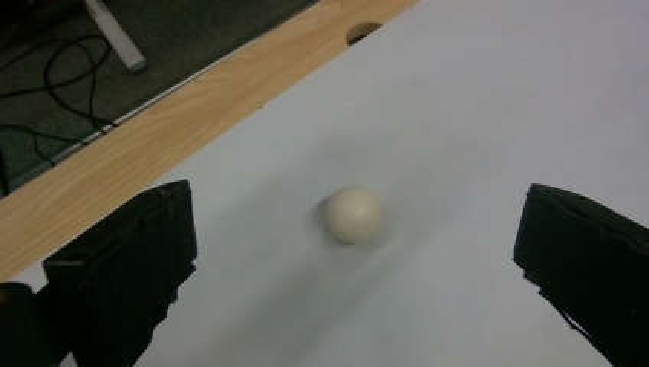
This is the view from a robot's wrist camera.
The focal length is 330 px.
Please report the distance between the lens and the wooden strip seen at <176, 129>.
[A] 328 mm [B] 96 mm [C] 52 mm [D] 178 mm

A

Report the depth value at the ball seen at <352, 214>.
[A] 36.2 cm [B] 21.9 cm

B

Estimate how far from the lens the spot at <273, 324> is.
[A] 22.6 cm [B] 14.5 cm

A

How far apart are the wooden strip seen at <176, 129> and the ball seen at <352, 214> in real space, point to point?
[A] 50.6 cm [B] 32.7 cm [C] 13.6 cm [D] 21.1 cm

D

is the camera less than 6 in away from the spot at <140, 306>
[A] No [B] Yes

B

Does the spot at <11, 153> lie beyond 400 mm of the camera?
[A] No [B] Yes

B

